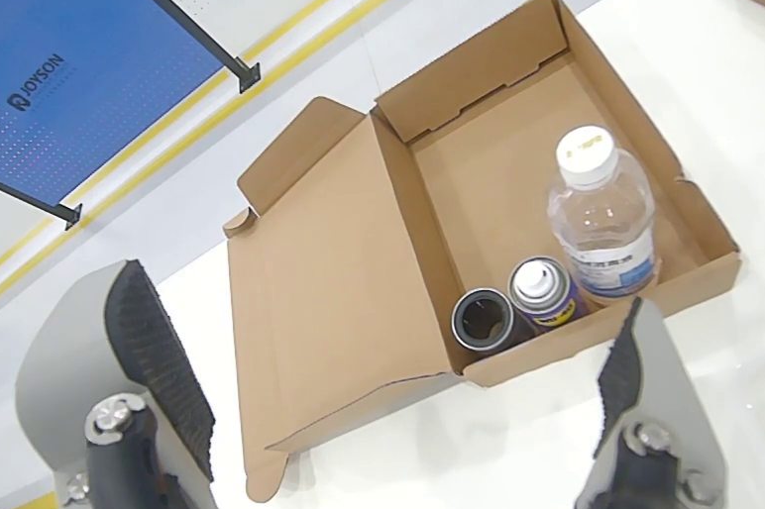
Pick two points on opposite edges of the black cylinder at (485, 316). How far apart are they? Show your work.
Real size ≈ 5.3 cm
Endpoints: (471, 290), (503, 349)
Size in the image = √((503 - 471)² + (349 - 290)²) = 67 px
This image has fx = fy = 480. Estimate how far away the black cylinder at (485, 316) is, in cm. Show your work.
Distance = focal length × real size / size in the image = 480 × 5.3 / 67 = 38.0 cm
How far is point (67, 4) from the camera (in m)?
1.93
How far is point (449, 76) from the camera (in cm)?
50.1
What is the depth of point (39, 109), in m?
2.30
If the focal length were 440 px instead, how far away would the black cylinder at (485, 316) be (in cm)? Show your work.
Distance = focal length × real size / size in the image = 440 × 5.3 / 67 = 34.8 cm
